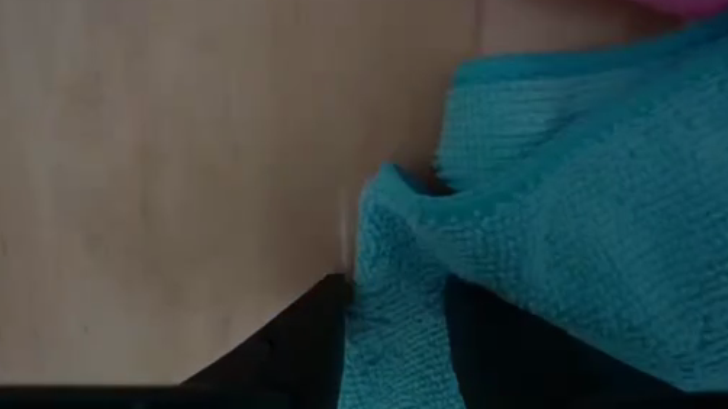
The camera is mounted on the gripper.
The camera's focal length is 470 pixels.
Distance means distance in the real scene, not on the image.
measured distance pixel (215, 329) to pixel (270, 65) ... 6.0 cm.
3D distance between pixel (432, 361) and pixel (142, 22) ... 9.1 cm.
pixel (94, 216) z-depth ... 9.7 cm.
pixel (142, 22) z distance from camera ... 8.9 cm.
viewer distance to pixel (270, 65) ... 9.3 cm.
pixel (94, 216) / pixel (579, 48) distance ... 10.6 cm.
